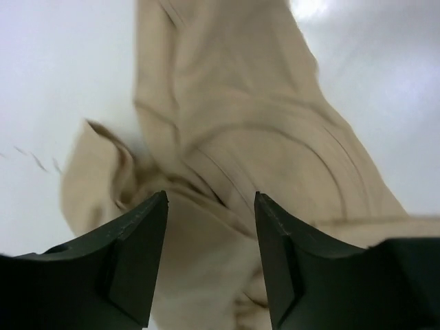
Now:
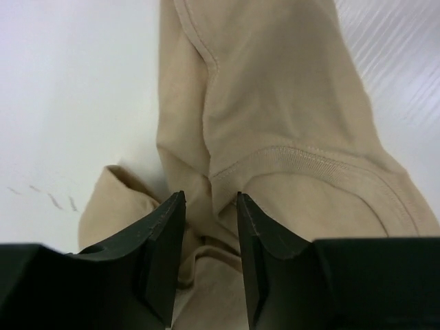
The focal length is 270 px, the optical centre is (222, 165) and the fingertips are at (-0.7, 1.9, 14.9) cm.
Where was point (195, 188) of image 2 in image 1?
[166, 137]
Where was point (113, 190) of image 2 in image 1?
[93, 150]
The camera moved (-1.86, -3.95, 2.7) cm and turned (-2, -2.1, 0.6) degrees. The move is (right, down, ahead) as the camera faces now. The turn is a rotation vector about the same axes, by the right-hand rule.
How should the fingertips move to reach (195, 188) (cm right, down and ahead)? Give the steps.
In image 1: (166, 137)
Lens distortion: small
Without the rotation = (166, 137) rotated by (2, 2.1, -0.6) degrees = (176, 128)
Parallax in y = 128 - 188 = -60 px
Pixels from centre = 128 - 165 = -37 px
Depth = (focal length * move down - pixels from centre * move ahead) / parallax = (270 * (-3.95) - (-37) * 2.7) / (-60) = (-1066.5 - (-99.9)) / (-60) = -966.6 / (-60) = 16.1 cm
Right of the camera = (x - centre x) * depth / focal length = (195 - 222) * 16.1 / 270 = -1.6 cm
Down from the camera = (y - centre y) * depth / focal length = (188 - 165) * 16.1 / 270 = 1.4 cm
Offset = (right, down, depth) - fingertips = (-1.6, 1.4, 16.1) - (-0.7, 1.9, 14.9) = (-0.9, -0.5, 1.2) cm
Would the fingertips close on that exact spot? maybe
